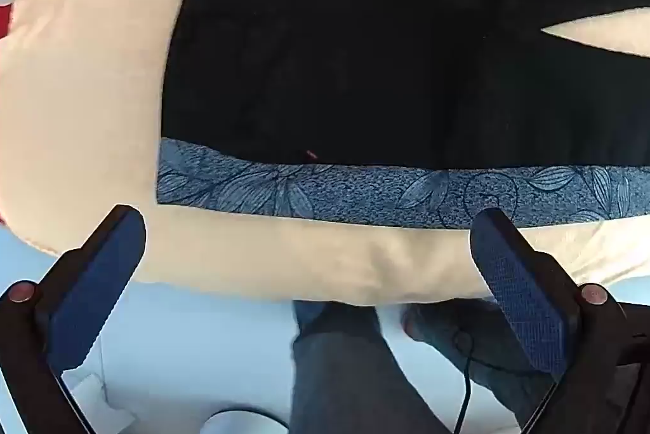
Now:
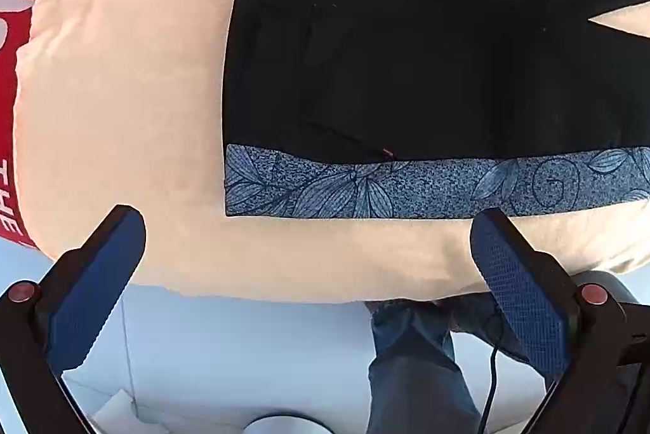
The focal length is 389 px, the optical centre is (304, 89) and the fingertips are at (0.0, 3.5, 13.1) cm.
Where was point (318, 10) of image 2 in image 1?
[259, 14]
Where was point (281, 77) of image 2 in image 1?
[217, 77]
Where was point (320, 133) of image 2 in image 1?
[251, 134]
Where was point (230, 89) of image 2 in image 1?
[169, 86]
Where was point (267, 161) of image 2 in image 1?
[194, 155]
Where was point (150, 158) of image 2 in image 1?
[104, 150]
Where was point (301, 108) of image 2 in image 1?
[241, 110]
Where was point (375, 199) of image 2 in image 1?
[294, 199]
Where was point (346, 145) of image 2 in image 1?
[283, 149]
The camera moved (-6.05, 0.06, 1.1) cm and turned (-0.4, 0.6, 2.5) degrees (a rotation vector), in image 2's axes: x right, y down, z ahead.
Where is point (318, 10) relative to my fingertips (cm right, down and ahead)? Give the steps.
Same point in image 1: (259, 14)
Lens distortion: small
Corrected for the turn = (259, 14) rotated by (0.4, -0.6, -2.5) degrees = (252, 13)
Parallax in x = 252 - 318 = -66 px
Pixels from centre = 252 - 304 = -52 px
Depth = (focal length · move right - pixels from centre · move ahead) / parallax = (389 · (-6.05) - (-52) · 1.1) / (-66) = (-2353.45 - (-57.2)) / (-66) = -2296.25 / (-66) = 34.8 cm
Right of the camera ≈ 1.2 cm
Down from the camera ≈ -7.2 cm
From the fingertips = (right, down, depth) - fingertips = (1.2, -7.2, 34.8) - (0.0, 3.5, 13.1) = (1.2, -10.7, 21.7) cm
Between the fingers? no
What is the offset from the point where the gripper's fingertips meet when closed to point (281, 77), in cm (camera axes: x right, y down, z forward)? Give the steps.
Same point in image 1: (217, 77)
Lens distortion: small
Corrected for the turn = (217, 77) rotated by (0.4, -0.6, -2.5) degrees = (212, 78)
Parallax in x = 212 - 281 = -69 px
Pixels from centre = 212 - 304 = -92 px
Depth = (focal length · move right - pixels from centre · move ahead) / parallax = (389 · (-6.05) - (-92) · 1.1) / (-69) = (-2353.45 - (-101.2)) / (-69) = -2252.25 / (-69) = 32.6 cm
Right of the camera = (x - centre x) · depth / focal length = (281 - 304) · 32.6 / 389 = -1.9 cm
Down from the camera = (y - centre y) · depth / focal length = (77 - 89) · 32.6 / 389 = -1.0 cm
From the fingertips = (right, down, depth) - fingertips = (-1.9, -1.0, 32.6) - (0.0, 3.5, 13.1) = (-1.9, -4.5, 19.5) cm
Between the fingers? no
